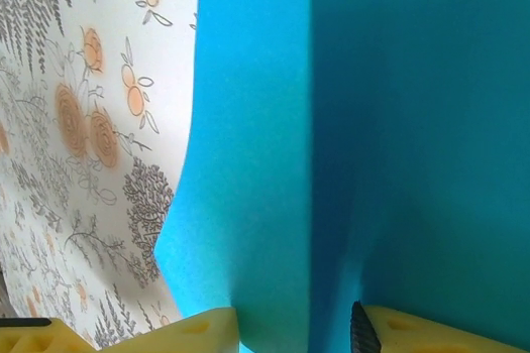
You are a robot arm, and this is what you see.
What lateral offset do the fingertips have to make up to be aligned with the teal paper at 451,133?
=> 2.8 cm right.
